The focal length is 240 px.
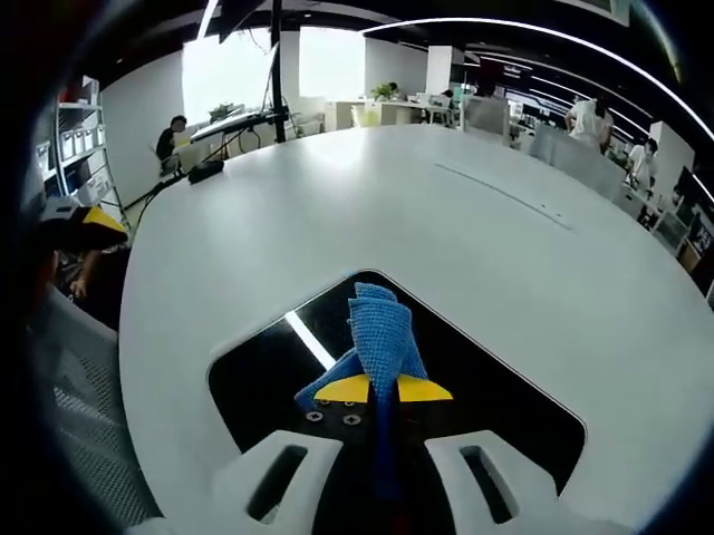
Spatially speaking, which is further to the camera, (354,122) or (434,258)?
(354,122)

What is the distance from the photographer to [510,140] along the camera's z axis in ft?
4.789

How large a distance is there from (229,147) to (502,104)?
280.8cm

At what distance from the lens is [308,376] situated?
12.8cm

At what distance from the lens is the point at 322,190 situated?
32.3cm

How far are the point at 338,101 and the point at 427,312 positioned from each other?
4.739m

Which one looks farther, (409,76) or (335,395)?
(409,76)

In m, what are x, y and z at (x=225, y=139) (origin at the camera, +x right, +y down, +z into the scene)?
(-0.657, -0.598, 0.798)

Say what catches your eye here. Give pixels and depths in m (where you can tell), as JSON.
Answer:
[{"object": "dark mirror", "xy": [480, 383]}, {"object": "blue cleaning cloth", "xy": [379, 329], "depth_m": 0.108}]

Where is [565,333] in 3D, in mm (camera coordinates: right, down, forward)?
(168, 54, 146)

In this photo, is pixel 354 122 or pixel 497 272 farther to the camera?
pixel 354 122

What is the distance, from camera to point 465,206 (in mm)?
298

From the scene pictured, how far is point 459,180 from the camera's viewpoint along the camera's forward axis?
1.241ft

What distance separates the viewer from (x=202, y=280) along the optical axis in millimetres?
189

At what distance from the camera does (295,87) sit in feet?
10.806

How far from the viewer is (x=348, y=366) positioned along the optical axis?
0.121 meters

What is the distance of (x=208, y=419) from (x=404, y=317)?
0.141m

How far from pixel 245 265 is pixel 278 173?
265 mm
